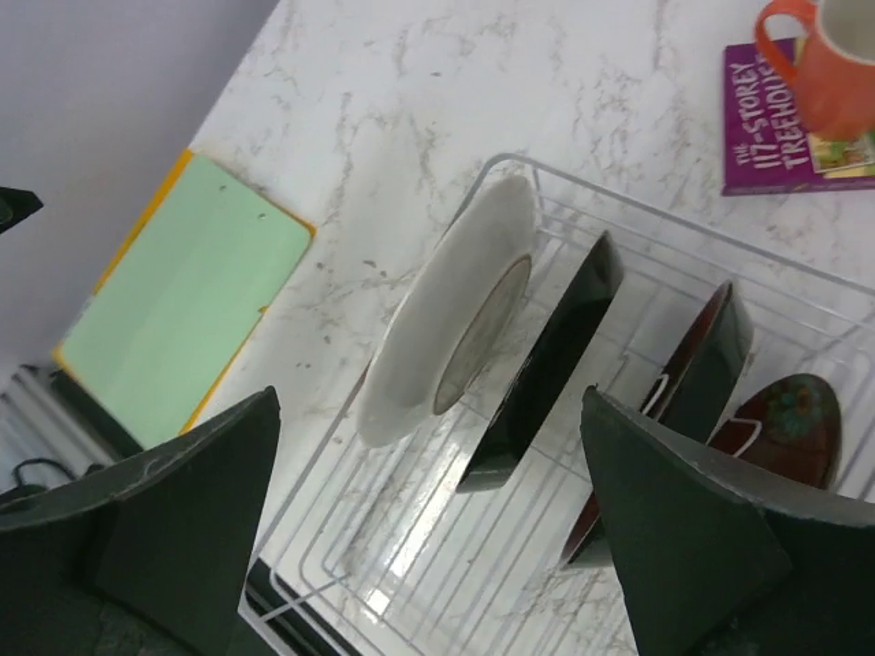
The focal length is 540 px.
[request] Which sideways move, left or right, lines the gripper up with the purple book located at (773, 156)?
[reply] right
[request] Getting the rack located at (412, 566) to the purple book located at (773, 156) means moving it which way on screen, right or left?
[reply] right
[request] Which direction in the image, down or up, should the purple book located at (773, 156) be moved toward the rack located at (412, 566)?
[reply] down
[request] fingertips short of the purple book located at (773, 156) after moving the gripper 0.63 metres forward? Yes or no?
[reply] no
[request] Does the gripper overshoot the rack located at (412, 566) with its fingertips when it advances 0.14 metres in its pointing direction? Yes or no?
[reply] yes
